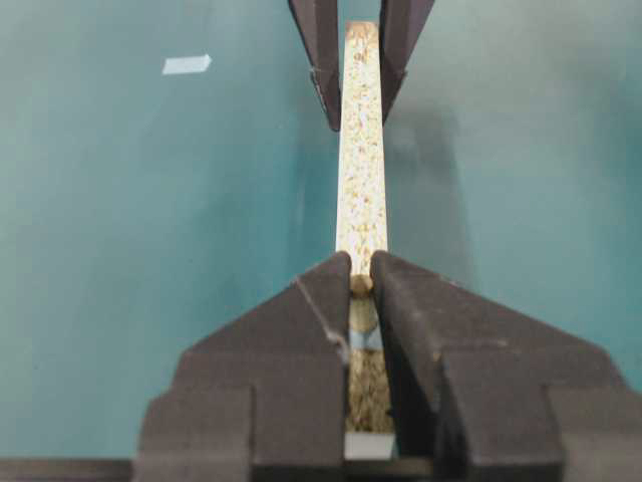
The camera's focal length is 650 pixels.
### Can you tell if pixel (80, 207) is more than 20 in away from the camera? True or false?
false

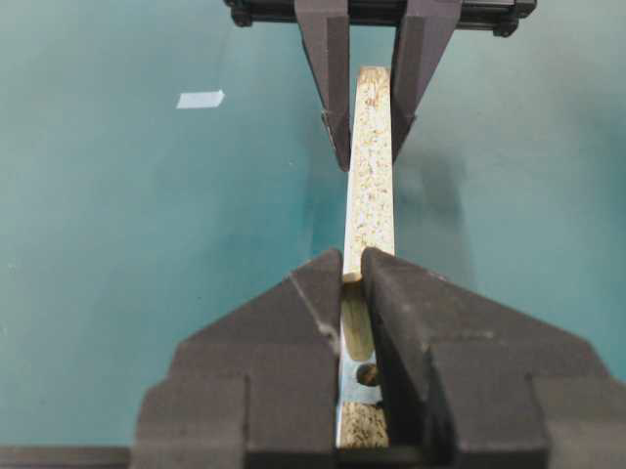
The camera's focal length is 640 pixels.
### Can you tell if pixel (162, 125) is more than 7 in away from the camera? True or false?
true

